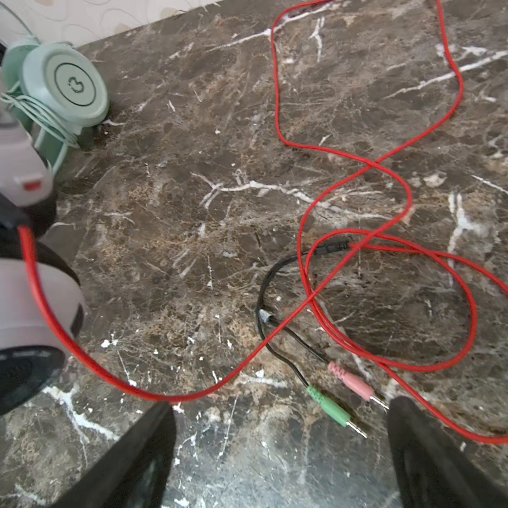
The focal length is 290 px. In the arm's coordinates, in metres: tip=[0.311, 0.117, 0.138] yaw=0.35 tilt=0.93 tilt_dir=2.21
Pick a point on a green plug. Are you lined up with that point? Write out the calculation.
Green plug: at (329, 407)
Spot straight below the gripper: (341, 396)
Gap right in the picture ≈ -0.007 m
Gap up in the picture ≈ -0.006 m
Picture right, in the arm's axes = (cos(yaw), sin(yaw)) = (cos(0.35), sin(0.35)) = (0.939, 0.343)
Picture up, in the arm's axes = (-sin(yaw), cos(yaw)) = (-0.343, 0.939)
Move = gap right × picture right + gap up × picture up = -0.007 × (0.939, 0.343) + (-0.006) × (-0.343, 0.939) = (-0.005, -0.008) m
Target = tip + move = (0.311, 0.117) + (-0.005, -0.008) = (0.306, 0.109) m
Distance to move = √((-0.005)² + (-0.008)²) = 0.009 m
Lined up (within 0.02 m)? 0.009 < 0.02, so yes
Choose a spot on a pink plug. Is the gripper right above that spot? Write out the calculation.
Pink plug: at (353, 382)
Spot straight below the gripper: (341, 396)
Gap right in the picture ≈ 0.010 m
Gap up in the picture ≈ 0.008 m
Picture right, in the arm's axes = (cos(yaw), sin(yaw)) = (cos(0.35), sin(0.35)) = (0.939, 0.343)
Picture up, in the arm's axes = (-sin(yaw), cos(yaw)) = (-0.343, 0.939)
Move = gap right × picture right + gap up × picture up = 0.010 × (0.939, 0.343) + 0.008 × (-0.343, 0.939) = (0.007, 0.011) m
Target = tip + move = (0.311, 0.117) + (0.007, 0.011) = (0.318, 0.128) m
Distance to move = √(0.007² + 0.011²) = 0.013 m
Lined up (within 0.02 m)? 0.013 < 0.02, so yes
